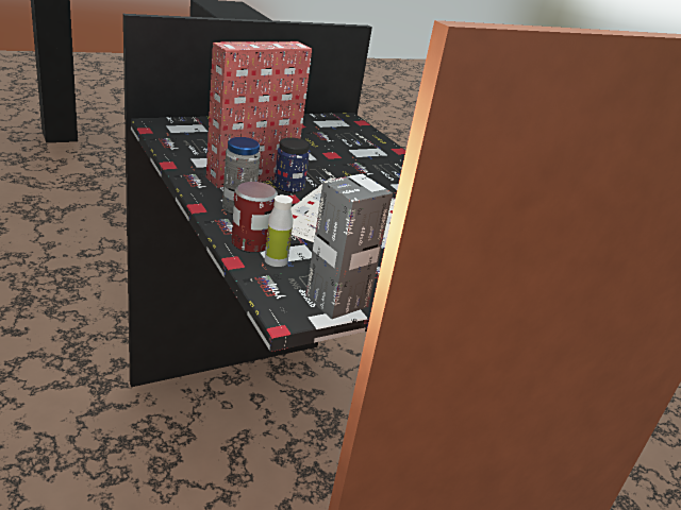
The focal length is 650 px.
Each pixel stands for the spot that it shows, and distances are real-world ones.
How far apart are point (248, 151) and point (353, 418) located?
24.54 inches

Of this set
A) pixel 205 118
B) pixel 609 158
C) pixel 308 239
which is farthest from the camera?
pixel 205 118

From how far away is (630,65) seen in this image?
63.9cm

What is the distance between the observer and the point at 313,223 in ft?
4.22

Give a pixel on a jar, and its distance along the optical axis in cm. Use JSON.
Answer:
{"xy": [292, 165], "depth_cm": 135.3}

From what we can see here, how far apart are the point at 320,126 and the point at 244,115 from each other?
496 millimetres

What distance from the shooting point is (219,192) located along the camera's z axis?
1.34 m

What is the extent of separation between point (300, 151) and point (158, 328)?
929mm

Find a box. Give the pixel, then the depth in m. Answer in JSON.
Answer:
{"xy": [255, 100], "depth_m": 1.307}

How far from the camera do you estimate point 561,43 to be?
580 millimetres

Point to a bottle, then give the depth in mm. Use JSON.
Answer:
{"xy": [279, 232], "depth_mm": 1094}

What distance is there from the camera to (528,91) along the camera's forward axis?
0.59 m

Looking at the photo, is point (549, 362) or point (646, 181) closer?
point (646, 181)

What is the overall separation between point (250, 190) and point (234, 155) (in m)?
0.12

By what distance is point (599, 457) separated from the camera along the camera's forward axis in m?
1.12

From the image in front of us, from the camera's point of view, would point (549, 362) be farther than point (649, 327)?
No

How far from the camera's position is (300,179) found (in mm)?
1379

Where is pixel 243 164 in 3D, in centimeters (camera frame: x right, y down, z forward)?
(-18.2, -17.0, 120.7)

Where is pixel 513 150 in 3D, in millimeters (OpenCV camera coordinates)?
(166, -101, 623)

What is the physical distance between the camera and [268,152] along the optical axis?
1390 millimetres
